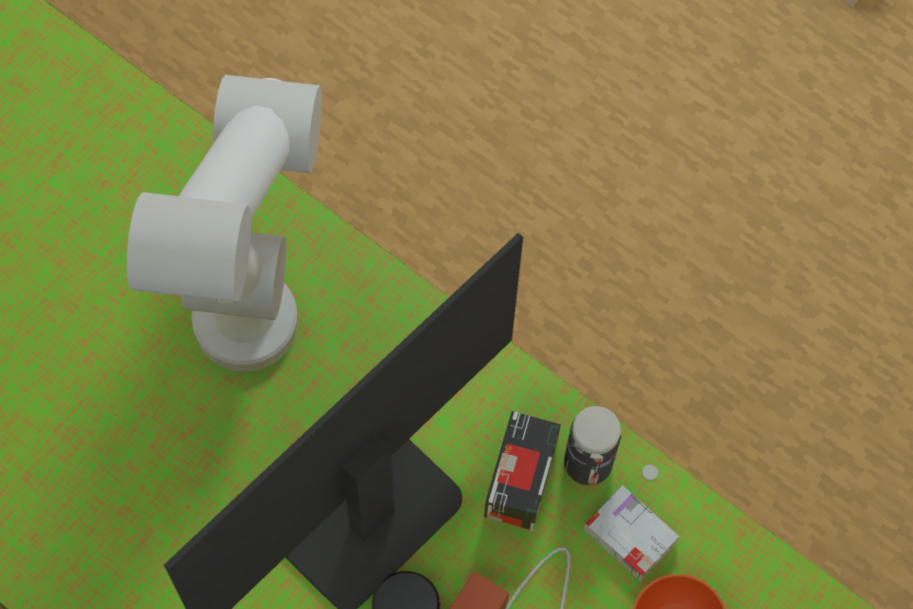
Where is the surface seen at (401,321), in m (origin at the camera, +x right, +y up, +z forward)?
(-0.072, -0.022, 2.648)

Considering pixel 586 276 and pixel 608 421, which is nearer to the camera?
pixel 608 421

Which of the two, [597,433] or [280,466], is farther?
[597,433]

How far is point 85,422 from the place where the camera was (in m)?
2.590

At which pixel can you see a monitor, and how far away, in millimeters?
(359, 465), 2282 millimeters

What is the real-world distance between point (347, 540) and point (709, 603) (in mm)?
459

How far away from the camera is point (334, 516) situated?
99.95 inches

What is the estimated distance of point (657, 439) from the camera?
11.000ft

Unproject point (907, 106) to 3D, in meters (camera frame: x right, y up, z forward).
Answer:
(0.810, 0.356, 3.589)

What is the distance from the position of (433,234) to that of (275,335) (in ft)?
3.016

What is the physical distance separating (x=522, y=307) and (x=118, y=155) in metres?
0.933

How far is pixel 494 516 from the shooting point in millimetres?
2533

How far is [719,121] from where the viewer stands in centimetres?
357.3

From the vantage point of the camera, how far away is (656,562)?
2.522 metres

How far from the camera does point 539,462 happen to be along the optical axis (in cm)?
250.1

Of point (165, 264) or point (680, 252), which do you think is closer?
point (165, 264)

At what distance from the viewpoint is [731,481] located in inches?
130.98

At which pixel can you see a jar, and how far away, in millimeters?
(592, 445), 2437 millimeters

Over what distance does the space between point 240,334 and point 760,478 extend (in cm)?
112.1
